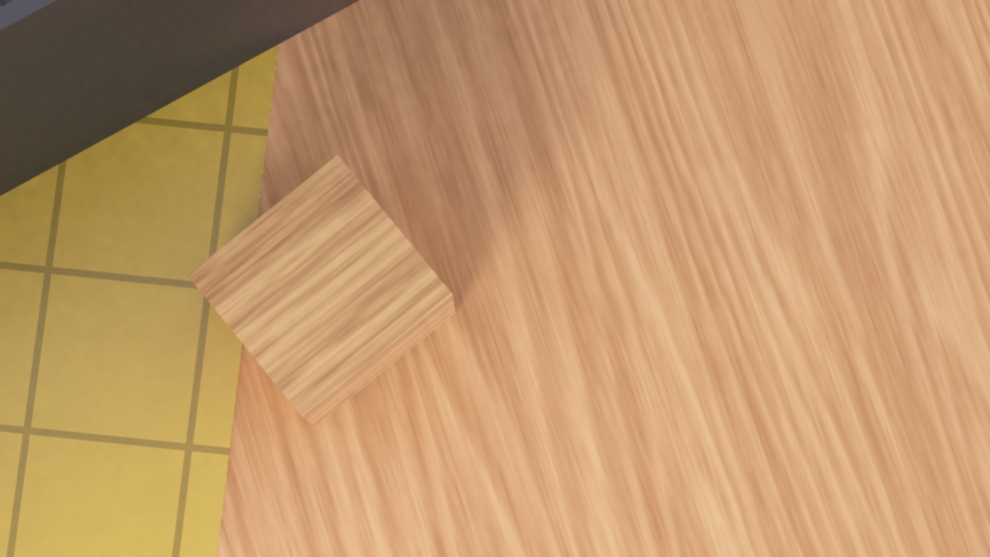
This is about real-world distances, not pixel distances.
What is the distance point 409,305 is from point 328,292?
0.02 meters

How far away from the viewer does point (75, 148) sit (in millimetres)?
570

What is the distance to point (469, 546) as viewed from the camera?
1.842 ft

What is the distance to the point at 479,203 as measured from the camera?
22.60 inches

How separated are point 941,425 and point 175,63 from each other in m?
0.23

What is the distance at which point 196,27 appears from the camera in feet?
1.73

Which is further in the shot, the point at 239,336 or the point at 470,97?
the point at 470,97

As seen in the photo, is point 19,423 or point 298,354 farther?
point 19,423

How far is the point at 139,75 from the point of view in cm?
53.9

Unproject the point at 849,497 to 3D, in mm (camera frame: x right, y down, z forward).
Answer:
(96, 59, 563)

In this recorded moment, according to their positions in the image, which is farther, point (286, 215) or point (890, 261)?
point (890, 261)

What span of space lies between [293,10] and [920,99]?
0.573ft

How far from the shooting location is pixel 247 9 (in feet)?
1.76

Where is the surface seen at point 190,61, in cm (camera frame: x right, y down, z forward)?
(-8.1, -5.8, 55.1)

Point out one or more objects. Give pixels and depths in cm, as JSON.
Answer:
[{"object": "block", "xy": [324, 291], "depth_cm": 53.1}]

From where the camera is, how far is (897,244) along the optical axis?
22.55 inches

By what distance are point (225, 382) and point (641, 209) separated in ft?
0.41

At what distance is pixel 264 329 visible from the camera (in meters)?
0.53
